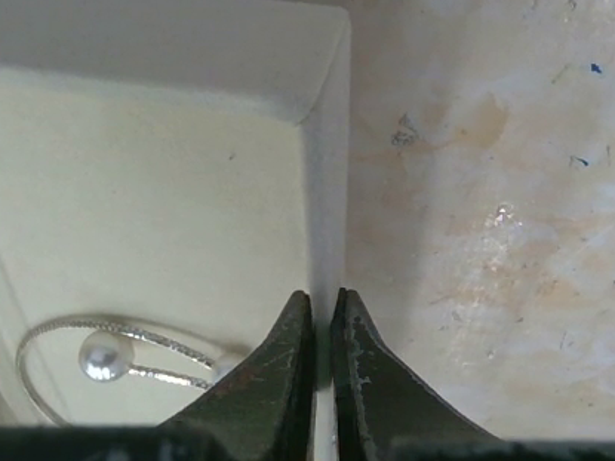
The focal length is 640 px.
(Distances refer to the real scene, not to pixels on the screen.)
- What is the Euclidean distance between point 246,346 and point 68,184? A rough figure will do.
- Looks like 6 centimetres.
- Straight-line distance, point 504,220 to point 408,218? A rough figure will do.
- I'd say 4 centimetres.
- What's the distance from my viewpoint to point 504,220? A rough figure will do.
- Close to 23 centimetres.
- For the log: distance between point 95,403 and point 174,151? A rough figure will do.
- Looks like 11 centimetres.
